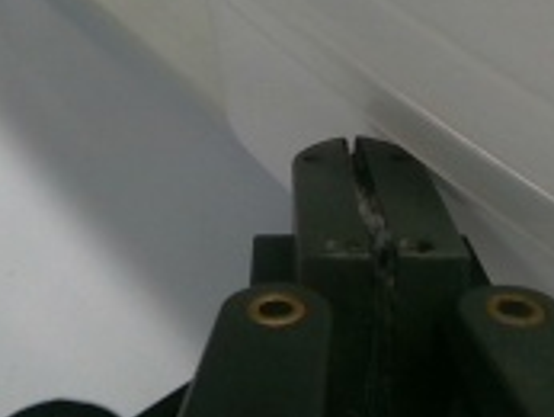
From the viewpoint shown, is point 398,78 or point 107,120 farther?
point 107,120

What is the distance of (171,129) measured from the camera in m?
0.19

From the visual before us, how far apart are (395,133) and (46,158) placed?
122 millimetres

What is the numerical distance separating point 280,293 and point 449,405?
2.2 cm

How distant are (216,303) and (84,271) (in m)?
0.03

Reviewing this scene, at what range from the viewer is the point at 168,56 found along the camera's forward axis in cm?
18.6

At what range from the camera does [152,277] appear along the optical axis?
16.9 centimetres

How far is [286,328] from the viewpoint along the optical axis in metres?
0.07

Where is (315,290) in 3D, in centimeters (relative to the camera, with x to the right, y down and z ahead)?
(0.4, 0.9, 7.9)

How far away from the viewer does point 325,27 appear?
0.331ft

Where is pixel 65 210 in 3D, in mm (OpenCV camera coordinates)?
(-54, 0, 180)

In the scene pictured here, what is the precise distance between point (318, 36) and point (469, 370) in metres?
0.05

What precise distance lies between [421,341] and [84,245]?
116 mm

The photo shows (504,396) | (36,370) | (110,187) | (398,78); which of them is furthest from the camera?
(110,187)

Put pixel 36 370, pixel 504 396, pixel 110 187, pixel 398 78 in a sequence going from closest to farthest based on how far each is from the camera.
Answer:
pixel 504 396, pixel 398 78, pixel 36 370, pixel 110 187

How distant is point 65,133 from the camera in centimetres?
19.4

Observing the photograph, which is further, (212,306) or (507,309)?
(212,306)

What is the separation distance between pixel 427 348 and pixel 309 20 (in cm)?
5.2

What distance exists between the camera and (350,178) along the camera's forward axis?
0.311 ft

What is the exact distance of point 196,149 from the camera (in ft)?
0.62

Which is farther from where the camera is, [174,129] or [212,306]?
[174,129]

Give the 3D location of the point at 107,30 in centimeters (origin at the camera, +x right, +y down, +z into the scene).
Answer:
(-5.2, -5.4, 21.0)

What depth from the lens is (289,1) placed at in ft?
0.35
